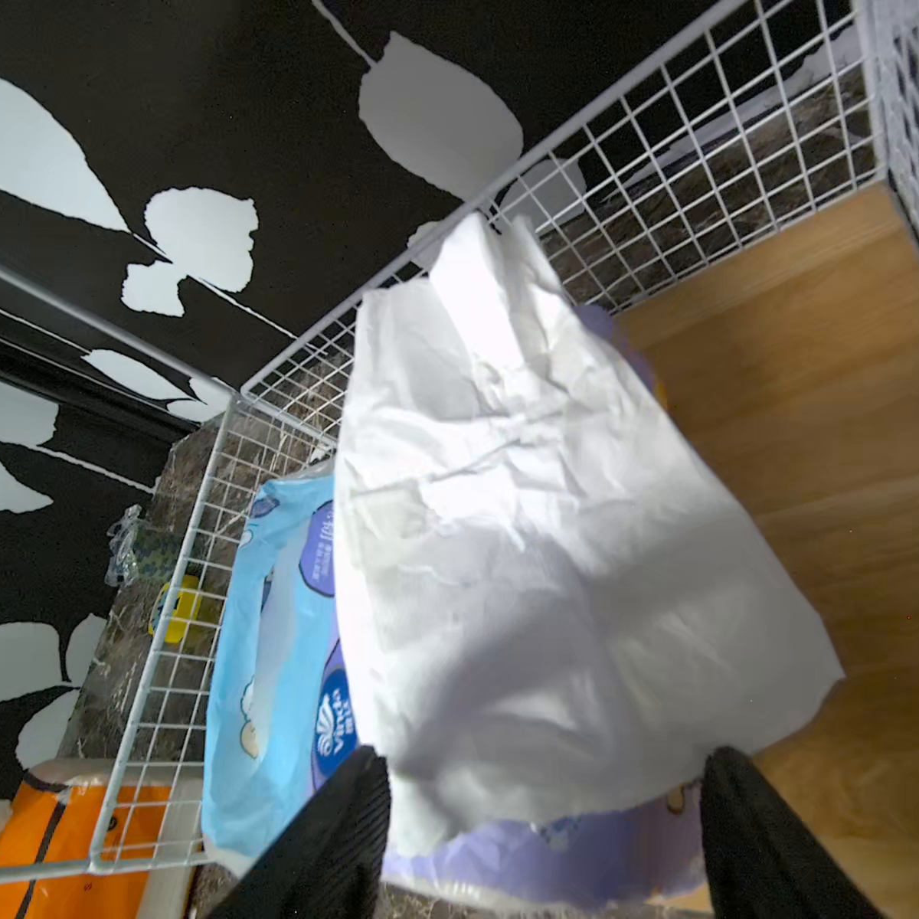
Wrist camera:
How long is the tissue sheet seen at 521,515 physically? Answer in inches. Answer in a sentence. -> The estimate for the length of the tissue sheet seen at 521,515 is 5.3 inches.
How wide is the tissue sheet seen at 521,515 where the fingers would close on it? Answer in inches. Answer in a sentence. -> The width of the tissue sheet seen at 521,515 is 3.4 inches.
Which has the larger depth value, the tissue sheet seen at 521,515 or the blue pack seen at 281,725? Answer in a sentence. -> Depth comparison of the tissue sheet seen at 521,515 and the blue pack seen at 281,725: the farther is the blue pack.
